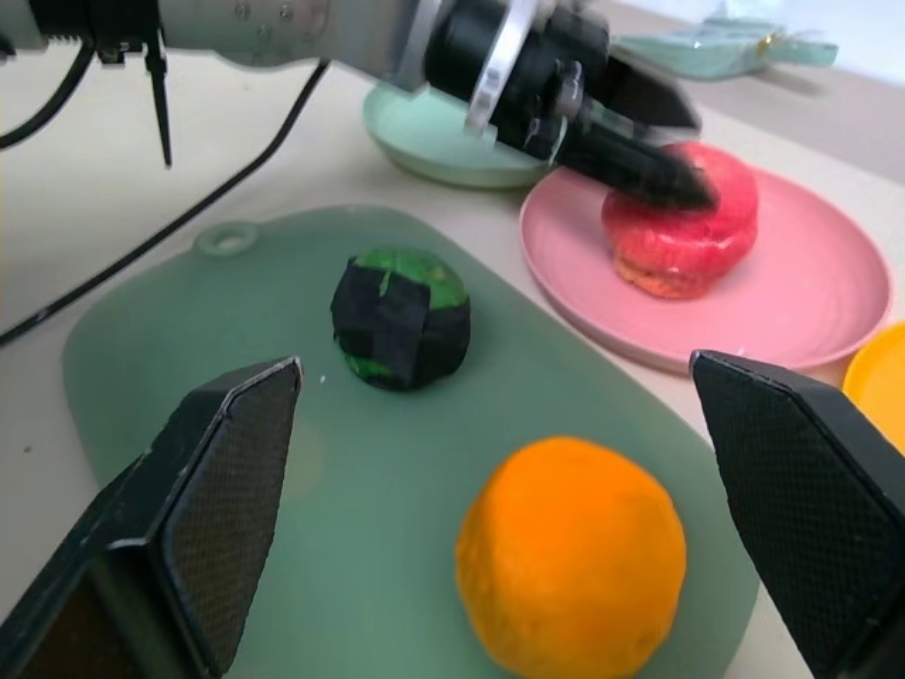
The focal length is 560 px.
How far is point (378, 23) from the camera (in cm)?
23.6
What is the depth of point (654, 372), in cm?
26.4
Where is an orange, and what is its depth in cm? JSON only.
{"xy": [570, 550], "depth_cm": 14.7}
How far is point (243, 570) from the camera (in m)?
0.07
